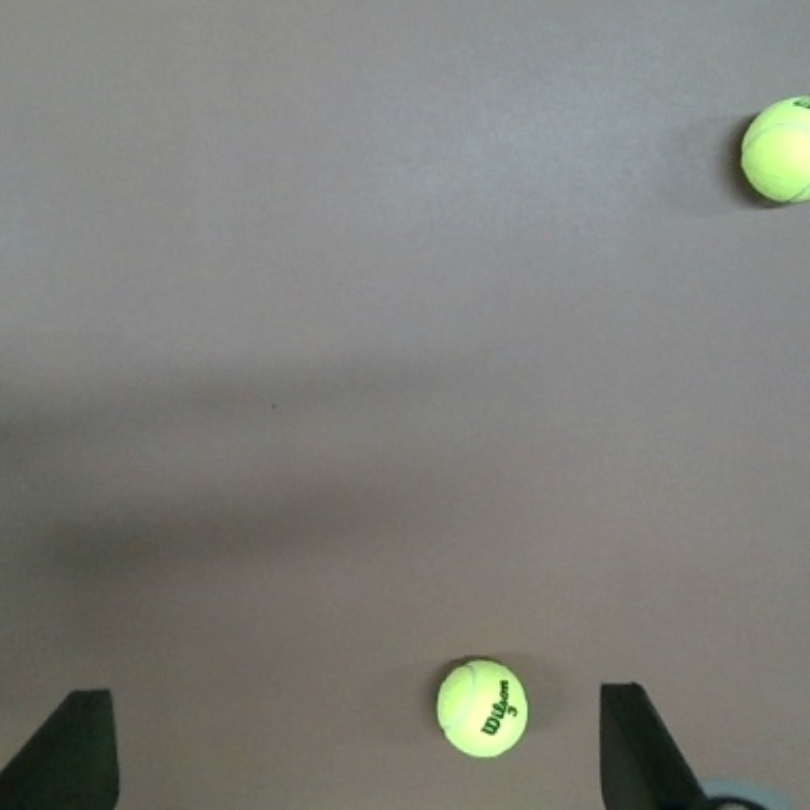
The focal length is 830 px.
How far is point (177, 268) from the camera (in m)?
0.595
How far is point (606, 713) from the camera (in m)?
0.157
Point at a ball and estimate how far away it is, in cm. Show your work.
Pixel: (798, 141)
Opposite edges: (797, 98), (797, 200)
Apparent span = 200 - 98 = 102 px
True span ≈ 6.4 cm
Distance = focal length · true span / apparent span = 830 · 6.4 / 102 = 52.1 cm
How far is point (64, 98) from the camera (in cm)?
57.3
